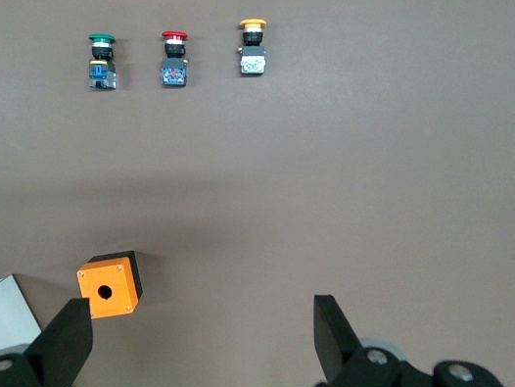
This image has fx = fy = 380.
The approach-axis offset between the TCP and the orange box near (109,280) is 38.7 cm.
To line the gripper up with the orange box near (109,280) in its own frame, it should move 16.3 cm to the left and 15.9 cm down.
